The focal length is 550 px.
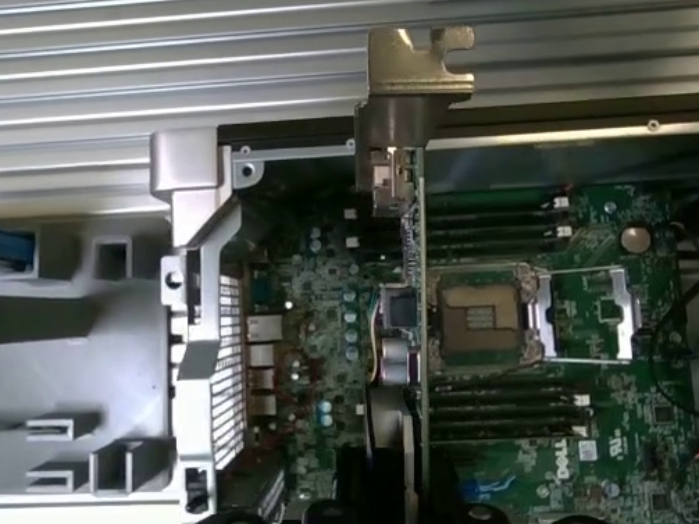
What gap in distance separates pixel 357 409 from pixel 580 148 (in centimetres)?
21.5

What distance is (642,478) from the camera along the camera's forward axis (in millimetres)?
375

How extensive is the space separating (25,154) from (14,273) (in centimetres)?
11.3

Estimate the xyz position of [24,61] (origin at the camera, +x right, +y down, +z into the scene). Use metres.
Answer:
(-0.273, -0.168, 0.449)

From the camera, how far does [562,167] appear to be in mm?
342

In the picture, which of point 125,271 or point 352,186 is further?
point 125,271

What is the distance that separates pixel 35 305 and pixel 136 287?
0.083m

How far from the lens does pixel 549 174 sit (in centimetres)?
35.8

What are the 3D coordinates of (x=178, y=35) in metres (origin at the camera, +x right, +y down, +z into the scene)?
(-0.141, -0.187, 0.444)

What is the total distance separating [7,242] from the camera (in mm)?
367

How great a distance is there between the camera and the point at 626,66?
1.383 ft

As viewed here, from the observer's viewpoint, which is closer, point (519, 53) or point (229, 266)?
point (229, 266)

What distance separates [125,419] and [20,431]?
72 millimetres

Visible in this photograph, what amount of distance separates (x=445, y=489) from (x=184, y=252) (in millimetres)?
192

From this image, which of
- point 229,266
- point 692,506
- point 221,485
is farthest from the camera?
point 692,506

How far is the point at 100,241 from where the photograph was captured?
387 mm

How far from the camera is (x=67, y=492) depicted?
0.389 metres

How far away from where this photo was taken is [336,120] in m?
0.254

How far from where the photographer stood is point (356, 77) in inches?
17.06

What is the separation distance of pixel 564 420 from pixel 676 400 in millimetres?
79

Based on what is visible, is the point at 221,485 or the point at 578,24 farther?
the point at 578,24

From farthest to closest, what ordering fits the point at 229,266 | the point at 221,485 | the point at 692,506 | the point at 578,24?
the point at 578,24, the point at 692,506, the point at 229,266, the point at 221,485

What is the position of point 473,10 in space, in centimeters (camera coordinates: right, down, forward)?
(9.9, -20.2, 43.5)
